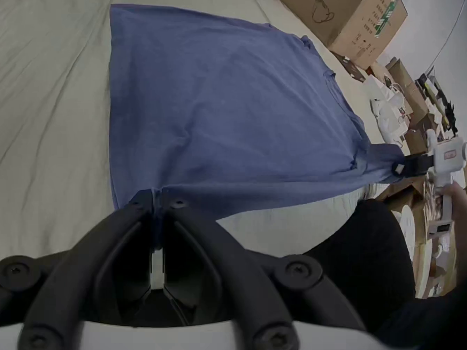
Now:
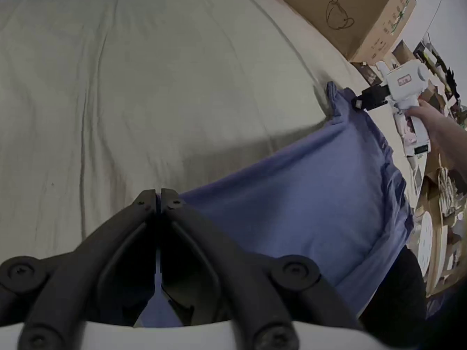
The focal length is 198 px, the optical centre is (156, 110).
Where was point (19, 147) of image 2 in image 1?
[64, 15]
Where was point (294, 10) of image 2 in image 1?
[287, 7]
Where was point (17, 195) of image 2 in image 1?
[56, 30]
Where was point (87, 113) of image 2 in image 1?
[110, 7]
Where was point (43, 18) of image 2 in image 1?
out of view
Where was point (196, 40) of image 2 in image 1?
out of view
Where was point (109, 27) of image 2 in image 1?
out of view
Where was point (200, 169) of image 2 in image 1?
[170, 37]
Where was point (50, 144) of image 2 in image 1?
[84, 15]
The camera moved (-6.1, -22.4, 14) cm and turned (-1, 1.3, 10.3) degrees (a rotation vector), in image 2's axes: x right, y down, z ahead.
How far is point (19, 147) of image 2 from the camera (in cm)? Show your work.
Match in image 1: (64, 15)
Lens distortion: too large to triangulate
Estimated depth ≈ 22.2 cm
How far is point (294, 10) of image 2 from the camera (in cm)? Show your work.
Match in image 1: (287, 7)
Lens distortion: too large to triangulate
Estimated depth ≈ 69.9 cm
